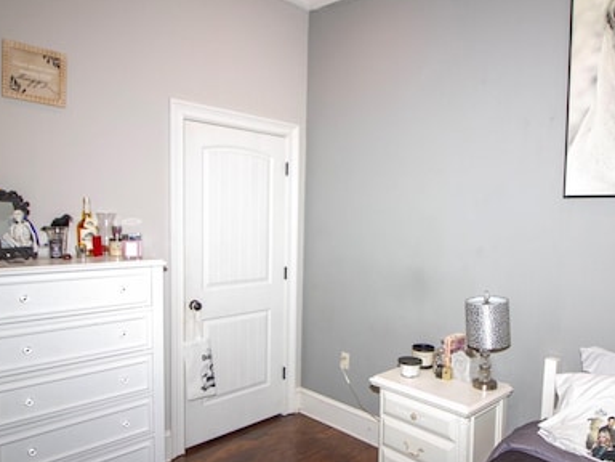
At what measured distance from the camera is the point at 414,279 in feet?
9.07

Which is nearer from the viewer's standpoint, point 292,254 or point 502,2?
point 502,2

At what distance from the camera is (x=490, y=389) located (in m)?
2.12

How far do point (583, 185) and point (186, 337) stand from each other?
235 cm

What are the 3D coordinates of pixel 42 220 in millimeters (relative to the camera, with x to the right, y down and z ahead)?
(-1224, -40, 2497)

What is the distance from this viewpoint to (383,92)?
295 cm

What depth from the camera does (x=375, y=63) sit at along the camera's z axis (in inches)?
118

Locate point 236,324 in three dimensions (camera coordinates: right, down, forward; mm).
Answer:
(-446, 622, 3217)

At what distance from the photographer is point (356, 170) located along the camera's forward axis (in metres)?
3.12

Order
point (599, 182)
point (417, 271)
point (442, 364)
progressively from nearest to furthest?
point (599, 182)
point (442, 364)
point (417, 271)

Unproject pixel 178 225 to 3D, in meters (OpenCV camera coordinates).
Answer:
(-0.72, -0.02, 2.92)

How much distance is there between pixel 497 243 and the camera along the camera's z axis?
234 centimetres

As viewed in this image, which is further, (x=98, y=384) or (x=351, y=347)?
(x=351, y=347)

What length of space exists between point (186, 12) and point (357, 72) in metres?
1.04

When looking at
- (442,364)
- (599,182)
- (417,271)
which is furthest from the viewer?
(417,271)

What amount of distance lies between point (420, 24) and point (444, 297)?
1.58 m

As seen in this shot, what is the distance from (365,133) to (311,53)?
80 centimetres

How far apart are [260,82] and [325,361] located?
6.31ft

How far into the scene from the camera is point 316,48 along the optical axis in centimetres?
340

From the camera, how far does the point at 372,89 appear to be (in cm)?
301

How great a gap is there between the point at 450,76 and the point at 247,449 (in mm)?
2527

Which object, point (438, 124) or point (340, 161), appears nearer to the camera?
point (438, 124)

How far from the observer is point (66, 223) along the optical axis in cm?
247
